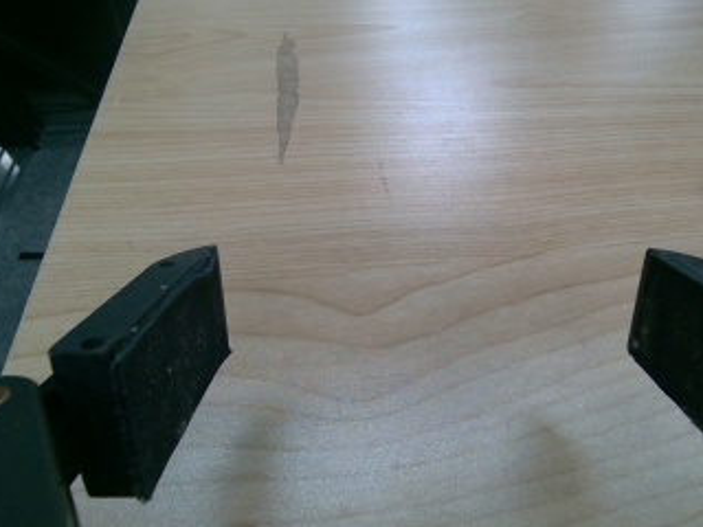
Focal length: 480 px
the surface at (45, 312) z distance from camera: 13.7 cm.
sensor-to-surface at (346, 367) distance: 12.3 cm.
closer one (the tabletop at (442, 165), the surface at (440, 53)): The tabletop at (442, 165).
far object the surface at (264, 411) vs the surface at (183, 385): The surface at (264, 411).
the surface at (77, 185) range from camera: 16.8 cm.
depth reading for the surface at (238, 102): 19.6 cm.
spatial distance the tabletop at (442, 165) to the surface at (264, 411): 10.3 cm.
